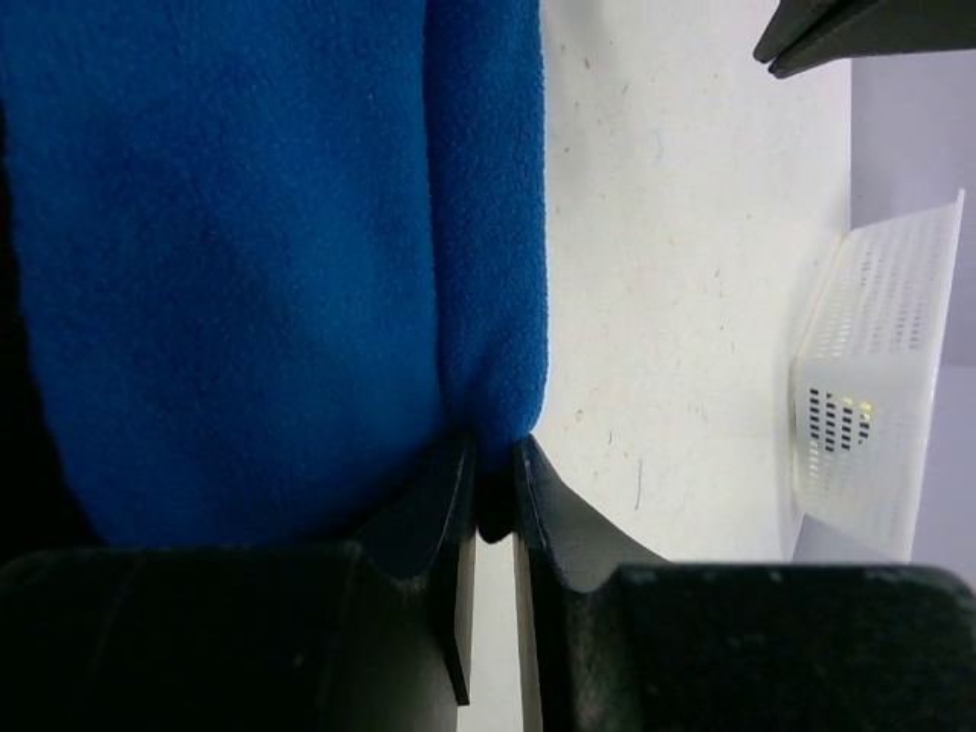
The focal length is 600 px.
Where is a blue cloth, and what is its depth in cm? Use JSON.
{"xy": [279, 217], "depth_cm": 10.9}
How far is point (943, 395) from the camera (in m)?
0.78
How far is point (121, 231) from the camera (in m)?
0.09
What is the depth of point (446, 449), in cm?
12.9
